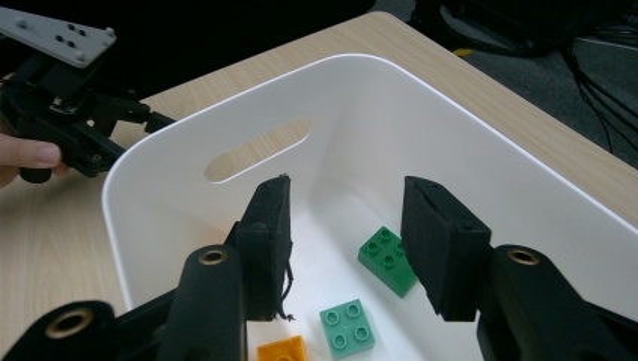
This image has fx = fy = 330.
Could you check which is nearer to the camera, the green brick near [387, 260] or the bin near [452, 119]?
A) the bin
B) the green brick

A

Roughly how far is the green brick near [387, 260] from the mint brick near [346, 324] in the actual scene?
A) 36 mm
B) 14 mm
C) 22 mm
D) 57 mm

D

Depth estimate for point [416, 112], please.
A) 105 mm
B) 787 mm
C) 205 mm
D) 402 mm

C

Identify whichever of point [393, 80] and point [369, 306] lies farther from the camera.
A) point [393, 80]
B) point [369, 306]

B

